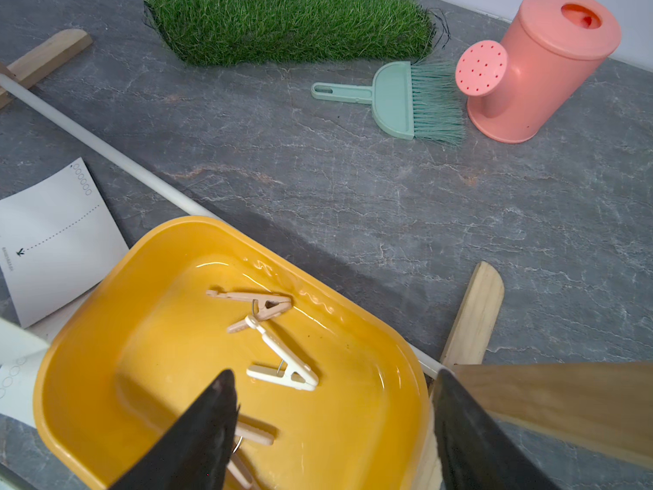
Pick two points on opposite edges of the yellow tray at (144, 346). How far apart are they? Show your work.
True span ≈ 24.6 cm
Edges: (47, 353), (413, 353)
Span in the image = 413 − 47 = 366 px
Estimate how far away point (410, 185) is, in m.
0.34
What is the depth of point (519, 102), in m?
0.31
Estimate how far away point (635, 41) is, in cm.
43.2
